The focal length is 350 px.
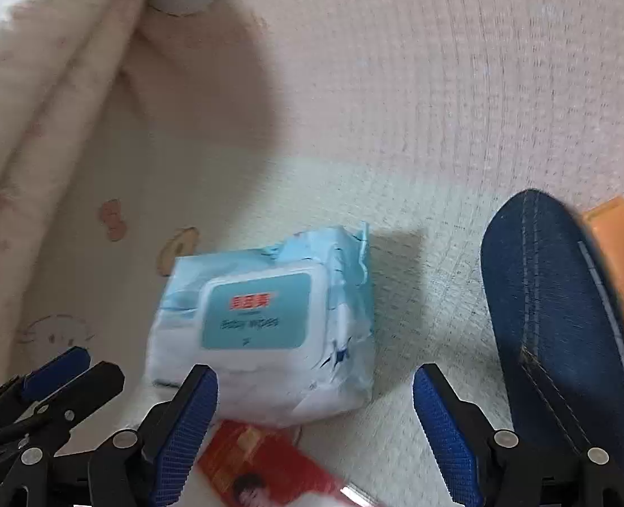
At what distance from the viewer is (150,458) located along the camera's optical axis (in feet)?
0.213

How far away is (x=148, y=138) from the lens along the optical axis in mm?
417

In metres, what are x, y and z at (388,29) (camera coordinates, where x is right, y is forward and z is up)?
(0.051, 0.196, 0.153)

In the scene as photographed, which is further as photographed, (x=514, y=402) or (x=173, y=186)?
(x=173, y=186)

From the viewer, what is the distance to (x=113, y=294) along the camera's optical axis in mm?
368

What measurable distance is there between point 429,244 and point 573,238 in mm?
96

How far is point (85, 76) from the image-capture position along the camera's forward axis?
0.876 feet

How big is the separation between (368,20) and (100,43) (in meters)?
0.271

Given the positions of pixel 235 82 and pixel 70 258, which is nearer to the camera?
pixel 235 82

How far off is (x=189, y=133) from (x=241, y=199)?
16.6 cm

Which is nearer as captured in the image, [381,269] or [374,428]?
[374,428]

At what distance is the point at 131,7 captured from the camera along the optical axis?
271 mm

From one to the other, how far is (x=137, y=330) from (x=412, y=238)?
271 millimetres

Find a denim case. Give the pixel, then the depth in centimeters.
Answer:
(560, 324), 10.9 centimeters

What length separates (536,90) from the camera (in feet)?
0.499

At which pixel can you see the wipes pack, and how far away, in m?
(266, 330), 0.174 m

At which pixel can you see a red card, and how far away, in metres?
(300, 483), 0.160 metres

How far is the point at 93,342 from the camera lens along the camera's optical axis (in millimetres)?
343

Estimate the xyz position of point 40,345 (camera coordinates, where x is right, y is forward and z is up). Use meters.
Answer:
(-0.362, 0.347, -0.115)

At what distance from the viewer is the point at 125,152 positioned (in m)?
0.409
